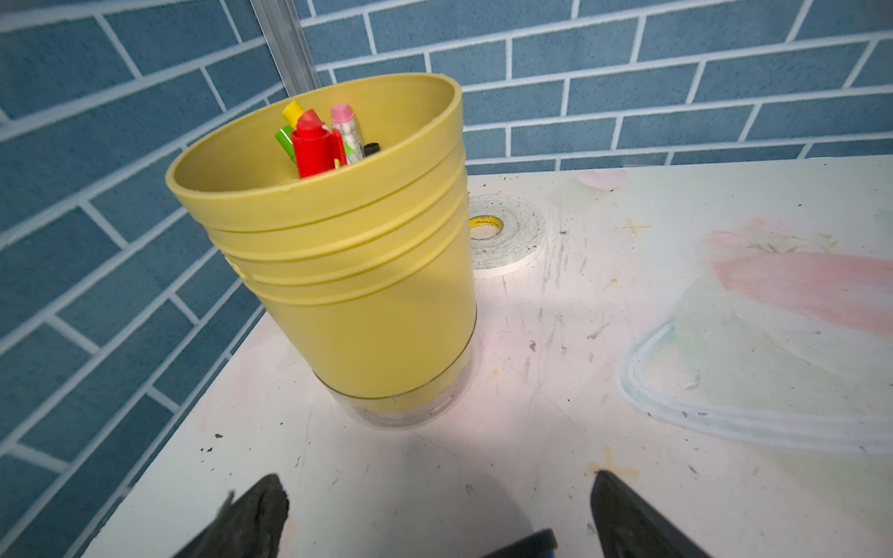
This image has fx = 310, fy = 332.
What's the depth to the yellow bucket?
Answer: Approximately 0.105 meters.
